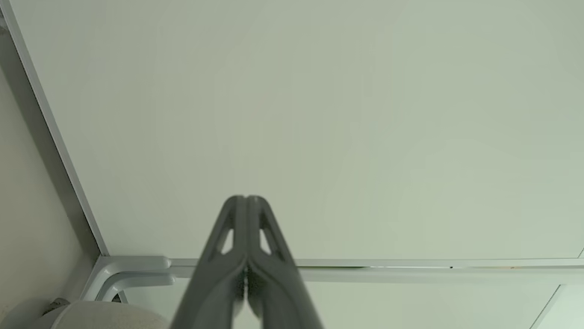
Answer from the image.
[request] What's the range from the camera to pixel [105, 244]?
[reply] 81.8 centimeters.
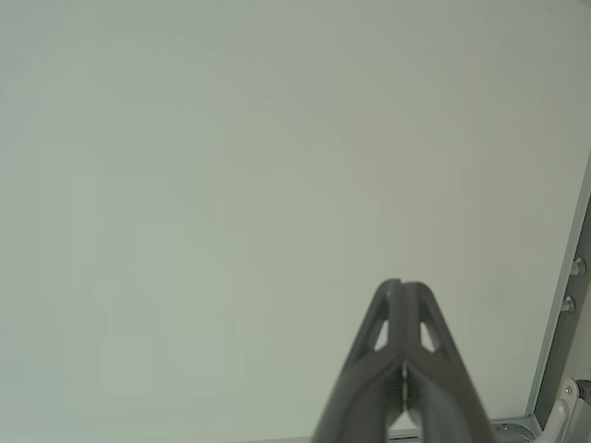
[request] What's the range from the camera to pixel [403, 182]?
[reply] 70.0 centimeters.
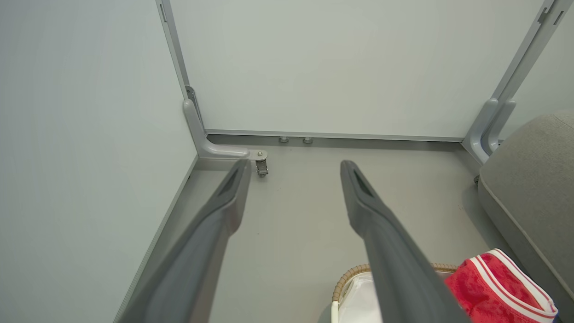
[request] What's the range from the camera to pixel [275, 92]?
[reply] 67.7 centimeters.
